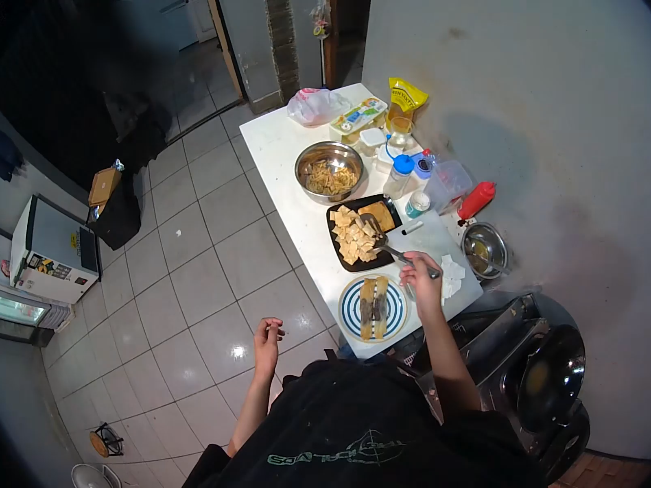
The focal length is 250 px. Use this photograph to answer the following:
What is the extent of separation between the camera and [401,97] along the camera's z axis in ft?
2.36

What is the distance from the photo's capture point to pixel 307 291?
145.7 cm

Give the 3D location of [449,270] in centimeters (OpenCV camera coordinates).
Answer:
(34.2, 7.5, 63.1)

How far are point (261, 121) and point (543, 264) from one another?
1133mm

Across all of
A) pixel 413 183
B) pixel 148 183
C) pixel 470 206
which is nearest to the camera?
pixel 470 206

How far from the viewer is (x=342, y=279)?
0.73 m

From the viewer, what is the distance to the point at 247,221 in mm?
1583

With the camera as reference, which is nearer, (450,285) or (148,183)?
(450,285)

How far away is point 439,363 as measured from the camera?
376 mm

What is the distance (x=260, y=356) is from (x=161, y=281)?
4.631 ft

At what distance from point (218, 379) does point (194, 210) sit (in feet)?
3.76

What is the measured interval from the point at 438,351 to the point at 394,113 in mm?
790

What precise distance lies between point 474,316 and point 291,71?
193.9 cm

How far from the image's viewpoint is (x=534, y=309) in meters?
0.61

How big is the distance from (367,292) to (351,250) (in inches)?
5.20

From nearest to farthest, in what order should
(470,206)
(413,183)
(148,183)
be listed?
(470,206) → (413,183) → (148,183)

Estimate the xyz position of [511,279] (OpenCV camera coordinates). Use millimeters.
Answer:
(670, 131, 719)

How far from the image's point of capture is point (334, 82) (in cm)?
167.1

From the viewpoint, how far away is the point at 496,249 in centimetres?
70.6

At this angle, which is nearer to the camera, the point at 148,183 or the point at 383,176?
the point at 383,176

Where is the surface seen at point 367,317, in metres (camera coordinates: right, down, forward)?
(0.116, 0.209, 0.682)

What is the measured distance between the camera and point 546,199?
1.521ft

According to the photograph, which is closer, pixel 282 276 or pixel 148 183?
pixel 282 276
